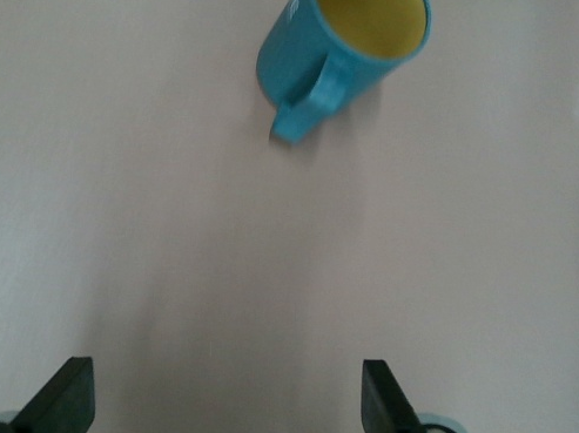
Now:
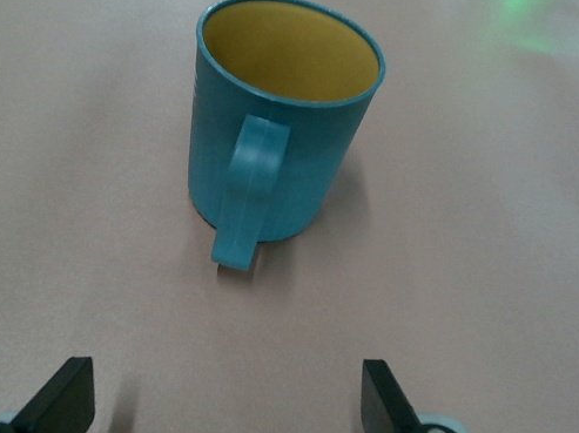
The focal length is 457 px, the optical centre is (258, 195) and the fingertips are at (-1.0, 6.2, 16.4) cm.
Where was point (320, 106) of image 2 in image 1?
[379, 62]
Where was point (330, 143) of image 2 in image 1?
[374, 81]
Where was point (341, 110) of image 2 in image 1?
[390, 66]
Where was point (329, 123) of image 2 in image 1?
[379, 72]
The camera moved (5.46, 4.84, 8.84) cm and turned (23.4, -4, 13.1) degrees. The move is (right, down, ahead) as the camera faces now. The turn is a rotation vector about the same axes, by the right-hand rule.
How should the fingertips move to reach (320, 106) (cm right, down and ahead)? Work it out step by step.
Match in image 1: (379, 62)
Lens distortion: small
Without the rotation = (379, 62) rotated by (-23.4, 4, -13.1) degrees = (396, 223)
Parallax in y = 223 - 106 = 117 px
Pixels from centre = 223 - 195 = 28 px
Depth = (focal length * move down - pixels from centre * move ahead) / parallax = (457 * 4.84 - 28 * 8.84) / 117 = (2211.88 - 247.52) / 117 = 1964.36 / 117 = 16.8 cm
Right of the camera = (x - centre x) * depth / focal length = (320 - 258) * 16.8 / 457 = 2.3 cm
Down from the camera = (y - centre y) * depth / focal length = (106 - 195) * 16.8 / 457 = -3.3 cm
From the fingertips = (right, down, depth) - fingertips = (2.3, -3.3, 16.8) - (-1.0, 6.2, 16.4) = (3.3, -9.5, 0.4) cm
Is that point where the fingertips would close? no
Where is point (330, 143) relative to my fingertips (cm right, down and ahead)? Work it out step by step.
Match in image 1: (374, 81)
Lens distortion: small
Without the rotation = (374, 81) rotated by (-23.4, 4, -13.1) degrees = (397, 242)
Parallax in y = 242 - 143 = 99 px
Pixels from centre = 242 - 195 = 47 px
Depth = (focal length * move down - pixels from centre * move ahead) / parallax = (457 * 4.84 - 47 * 8.84) / 99 = (2211.88 - 415.48) / 99 = 1796.4 / 99 = 18.1 cm
Right of the camera = (x - centre x) * depth / focal length = (330 - 258) * 18.1 / 457 = 2.9 cm
Down from the camera = (y - centre y) * depth / focal length = (143 - 195) * 18.1 / 457 = -2.1 cm
From the fingertips = (right, down, depth) - fingertips = (2.9, -2.1, 18.1) - (-1.0, 6.2, 16.4) = (3.9, -8.3, 1.7) cm
Is that point where the fingertips would close? no
